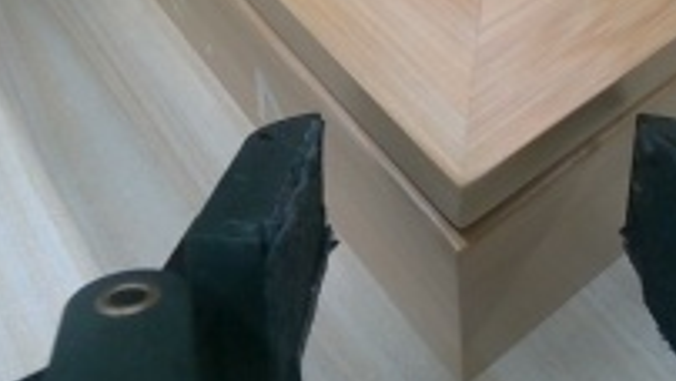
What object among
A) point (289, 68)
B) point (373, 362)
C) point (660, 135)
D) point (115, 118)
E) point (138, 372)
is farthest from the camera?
point (115, 118)

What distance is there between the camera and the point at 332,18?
10.0 centimetres

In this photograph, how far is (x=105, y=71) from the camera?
0.740ft

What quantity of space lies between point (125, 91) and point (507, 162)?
15.8 cm

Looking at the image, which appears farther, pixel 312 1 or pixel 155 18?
pixel 155 18

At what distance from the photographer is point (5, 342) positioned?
187 mm

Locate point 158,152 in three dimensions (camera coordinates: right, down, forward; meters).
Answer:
(-0.049, -0.011, 0.208)

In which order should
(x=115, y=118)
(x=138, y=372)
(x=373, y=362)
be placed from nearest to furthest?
(x=138, y=372) → (x=373, y=362) → (x=115, y=118)

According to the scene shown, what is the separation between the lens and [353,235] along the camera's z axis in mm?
167

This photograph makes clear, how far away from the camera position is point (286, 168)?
83mm

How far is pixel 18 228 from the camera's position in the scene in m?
0.203

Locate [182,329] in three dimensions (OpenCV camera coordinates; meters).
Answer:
(-0.013, 0.012, 0.065)

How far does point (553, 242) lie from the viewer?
0.362ft

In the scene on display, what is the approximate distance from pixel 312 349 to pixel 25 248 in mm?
82

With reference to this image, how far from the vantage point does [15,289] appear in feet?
0.636

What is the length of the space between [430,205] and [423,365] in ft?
0.257

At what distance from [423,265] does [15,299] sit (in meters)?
0.124

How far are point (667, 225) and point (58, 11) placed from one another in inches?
8.39

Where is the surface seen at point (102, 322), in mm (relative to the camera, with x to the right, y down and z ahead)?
(-20, 11, 66)

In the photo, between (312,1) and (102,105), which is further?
(102,105)

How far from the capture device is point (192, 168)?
0.204 m
